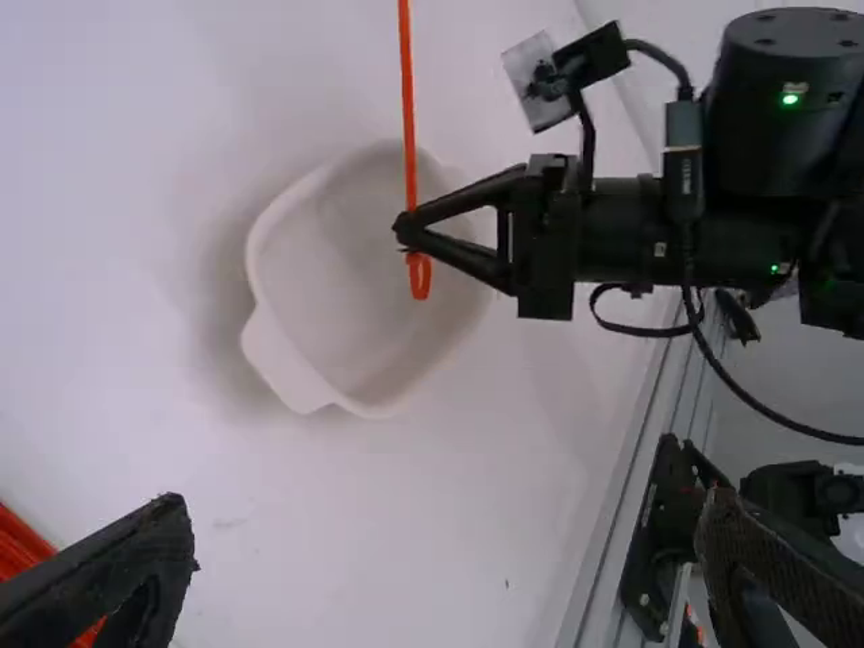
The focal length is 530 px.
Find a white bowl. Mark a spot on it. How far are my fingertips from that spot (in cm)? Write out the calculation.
Where the fingertips would meet: at (446, 520), depth: about 9.5 cm
White bowl: at (338, 331), depth: about 34.6 cm
Ahead = object depth - fingertip depth = 34.6 - 9.5 = 25.1 cm
Right of the fingertips: about -7.0 cm
Down from the fingertips: about -3.3 cm
Total distance = sqrt(ahead^2 + right^2 + down^2) = sqrt(25.1^2 + (-7.0)^2 + (-3.3)^2) = 26.3 cm
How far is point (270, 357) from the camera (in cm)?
26.6
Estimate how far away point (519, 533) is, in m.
0.431
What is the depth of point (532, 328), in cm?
50.8
